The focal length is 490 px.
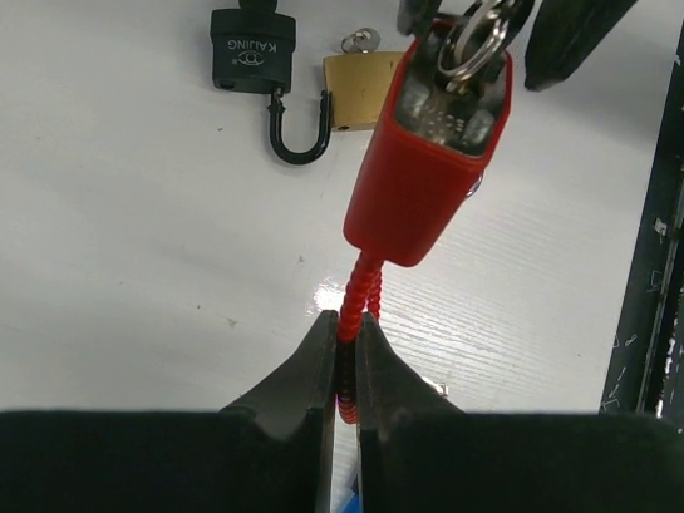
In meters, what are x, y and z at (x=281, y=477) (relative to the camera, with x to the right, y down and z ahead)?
(-0.006, 0.022, 0.049)

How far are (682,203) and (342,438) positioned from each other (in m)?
0.33

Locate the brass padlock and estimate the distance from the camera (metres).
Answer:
(360,88), 0.337 metres

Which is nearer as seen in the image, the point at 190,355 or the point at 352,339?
the point at 352,339

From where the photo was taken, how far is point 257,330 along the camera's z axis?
12.68 inches

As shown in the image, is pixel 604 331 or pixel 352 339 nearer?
pixel 352 339

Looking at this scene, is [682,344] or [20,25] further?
[682,344]

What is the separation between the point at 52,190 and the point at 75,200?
0.054ft

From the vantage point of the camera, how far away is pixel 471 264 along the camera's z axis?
0.35m

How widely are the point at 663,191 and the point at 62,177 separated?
1.494 ft

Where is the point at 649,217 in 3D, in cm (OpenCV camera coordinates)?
(25.1, -3.2, 38.8)

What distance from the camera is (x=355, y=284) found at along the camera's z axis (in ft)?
0.35

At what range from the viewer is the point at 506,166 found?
0.36 meters

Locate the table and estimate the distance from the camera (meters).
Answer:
(103, 227), 0.320 meters

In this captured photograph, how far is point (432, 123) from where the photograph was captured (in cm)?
7.1

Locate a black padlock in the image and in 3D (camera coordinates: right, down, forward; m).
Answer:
(252,50), at (-0.059, -0.136, 0.324)

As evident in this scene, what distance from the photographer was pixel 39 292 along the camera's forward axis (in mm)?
309

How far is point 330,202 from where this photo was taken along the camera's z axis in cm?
34.1

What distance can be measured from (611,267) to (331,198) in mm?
217

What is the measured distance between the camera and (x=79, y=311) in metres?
0.31
